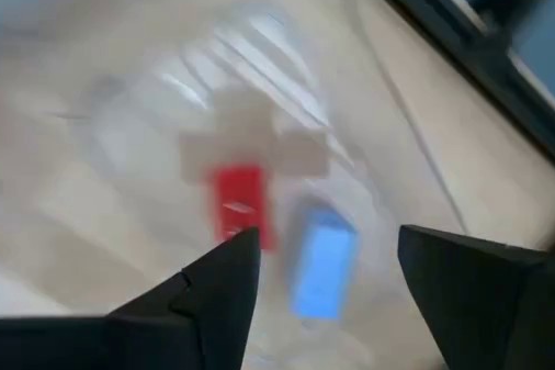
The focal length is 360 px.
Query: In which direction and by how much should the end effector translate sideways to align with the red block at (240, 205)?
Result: Around 41mm to the left.
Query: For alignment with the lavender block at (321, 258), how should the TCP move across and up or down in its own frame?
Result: Go 1mm to the right and 54mm down.
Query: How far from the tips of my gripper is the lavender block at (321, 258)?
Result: 94mm from the fingertips.
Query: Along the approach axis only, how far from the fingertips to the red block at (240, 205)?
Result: About 72mm along the axis.
